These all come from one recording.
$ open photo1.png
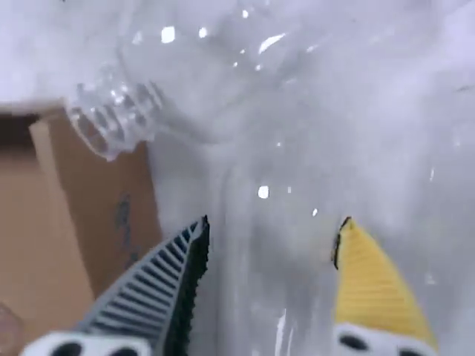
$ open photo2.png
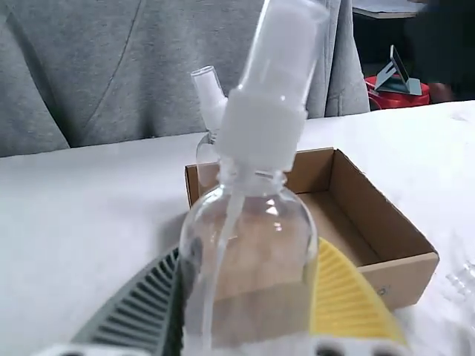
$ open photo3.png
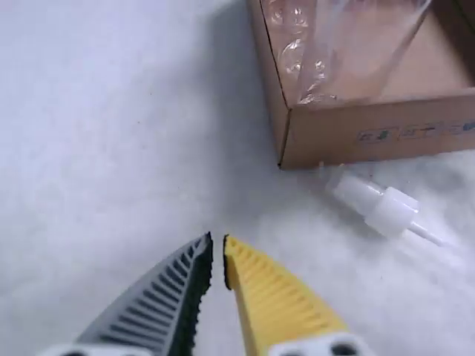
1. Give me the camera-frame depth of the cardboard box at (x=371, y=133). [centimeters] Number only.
16.6
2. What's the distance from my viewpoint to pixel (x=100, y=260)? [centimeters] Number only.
16.4
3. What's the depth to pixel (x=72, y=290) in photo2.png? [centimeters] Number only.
27.0
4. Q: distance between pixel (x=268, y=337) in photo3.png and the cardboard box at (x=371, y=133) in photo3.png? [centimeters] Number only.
12.1
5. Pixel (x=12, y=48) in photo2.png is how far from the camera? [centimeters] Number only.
38.3
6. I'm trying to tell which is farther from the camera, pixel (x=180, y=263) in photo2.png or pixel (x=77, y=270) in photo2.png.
pixel (x=77, y=270) in photo2.png
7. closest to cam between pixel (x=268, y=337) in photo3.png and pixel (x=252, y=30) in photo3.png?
pixel (x=268, y=337) in photo3.png
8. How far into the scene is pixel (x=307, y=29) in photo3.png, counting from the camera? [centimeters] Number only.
22.2
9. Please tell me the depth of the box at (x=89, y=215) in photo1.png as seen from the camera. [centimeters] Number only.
10.9
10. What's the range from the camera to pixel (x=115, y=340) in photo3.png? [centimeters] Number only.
7.7
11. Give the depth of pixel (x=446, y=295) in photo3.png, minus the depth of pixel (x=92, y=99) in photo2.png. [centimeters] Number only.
-27.7
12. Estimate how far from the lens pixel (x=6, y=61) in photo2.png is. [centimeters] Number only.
38.7
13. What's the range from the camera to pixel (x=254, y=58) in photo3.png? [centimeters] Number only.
22.2
